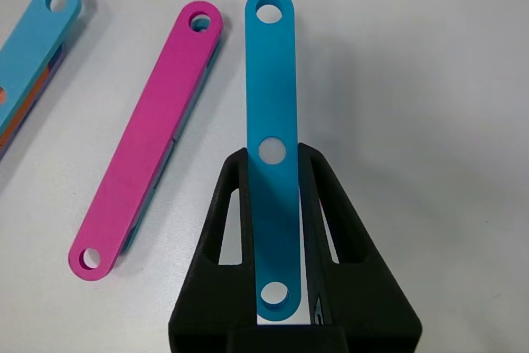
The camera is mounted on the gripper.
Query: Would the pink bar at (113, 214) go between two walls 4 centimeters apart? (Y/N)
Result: Y
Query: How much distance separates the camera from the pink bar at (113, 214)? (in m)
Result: 0.148
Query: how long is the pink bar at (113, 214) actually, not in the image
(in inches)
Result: 5.1
